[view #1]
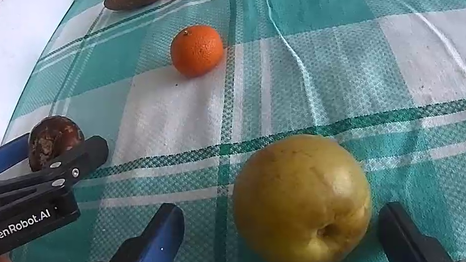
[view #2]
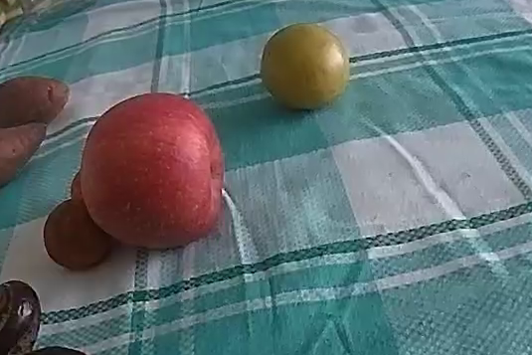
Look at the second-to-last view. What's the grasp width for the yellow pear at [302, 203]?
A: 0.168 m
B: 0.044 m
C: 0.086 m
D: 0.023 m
B: 0.044 m

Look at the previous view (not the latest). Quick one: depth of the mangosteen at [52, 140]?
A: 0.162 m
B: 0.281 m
A: 0.162 m

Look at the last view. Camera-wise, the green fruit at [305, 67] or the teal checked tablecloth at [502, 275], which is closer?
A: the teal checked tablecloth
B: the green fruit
A: the teal checked tablecloth

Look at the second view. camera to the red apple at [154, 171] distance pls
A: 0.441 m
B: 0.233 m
B: 0.233 m

